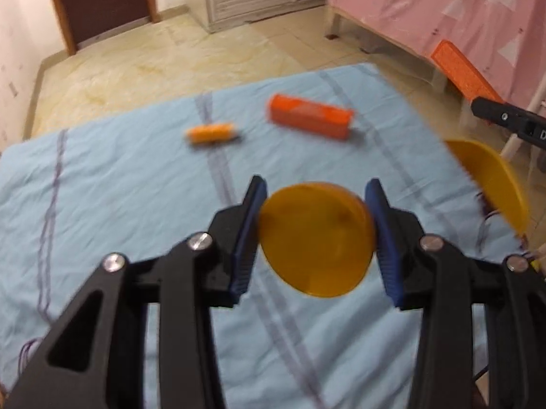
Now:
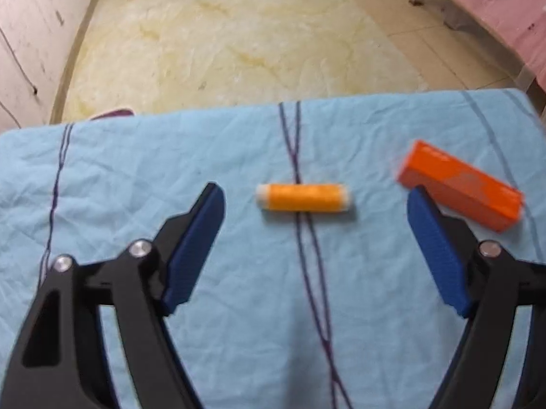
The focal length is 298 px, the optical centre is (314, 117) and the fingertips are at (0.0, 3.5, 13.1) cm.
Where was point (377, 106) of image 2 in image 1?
[258, 86]
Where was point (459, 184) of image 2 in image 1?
[301, 110]
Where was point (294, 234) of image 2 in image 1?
[208, 153]
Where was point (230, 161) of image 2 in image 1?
[171, 125]
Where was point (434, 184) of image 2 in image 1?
[287, 114]
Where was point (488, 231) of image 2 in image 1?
[334, 139]
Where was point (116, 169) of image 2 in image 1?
[101, 143]
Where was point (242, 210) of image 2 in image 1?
[178, 147]
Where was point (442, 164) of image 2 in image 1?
[290, 102]
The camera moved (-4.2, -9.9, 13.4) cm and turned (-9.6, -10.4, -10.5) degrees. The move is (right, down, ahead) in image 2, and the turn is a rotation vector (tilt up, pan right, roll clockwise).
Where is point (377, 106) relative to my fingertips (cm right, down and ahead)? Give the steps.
Same point in image 1: (258, 86)
Lens distortion: small
Corrected for the turn = (258, 86) rotated by (9.6, 10.4, 10.5) degrees = (323, 30)
Parallax in y = 30 − 106 = -76 px
Pixels from centre = 30 − 117 = -87 px
Depth = (focal length × move down − pixels from centre × move ahead) / parallax = (298 × (-9.9) − (-87) × 13.4) / (-76) = (-2950.2 − (-1165.8)) / (-76) = -1784.4 / (-76) = 23.5 cm
Right of the camera = (x − centre x) × depth / focal length = (377 − 314) × 23.5 / 298 = 5.0 cm
Down from the camera = (y − centre y) × depth / focal length = (106 − 117) × 23.5 / 298 = -0.9 cm
Offset = (right, down, depth) − fingertips = (5.0, -0.9, 23.5) − (0.0, 3.5, 13.1) = (5.0, -4.4, 10.4) cm
Between the fingers? no
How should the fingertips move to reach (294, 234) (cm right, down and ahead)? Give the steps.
Same point in image 1: (208, 153)
Lens distortion: small
Corrected for the turn = (208, 153) rotated by (9.6, 10.4, 10.5) degrees = (266, 88)
Parallax in y = 88 − 234 = -146 px
Pixels from centre = 88 − 117 = -29 px
Depth = (focal length × move down − pixels from centre × move ahead) / parallax = (298 × (-9.9) − (-29) × 13.4) / (-146) = (-2950.2 − (-388.6)) / (-146) = -2561.6 / (-146) = 17.5 cm
Right of the camera ≈ -1.2 cm
Down from the camera ≈ 7.2 cm
Offset = (right, down, depth) − fingertips = (-1.2, 7.2, 17.5) − (0.0, 3.5, 13.1) = (-1.2, 3.7, 4.4) cm
Between the fingers? no
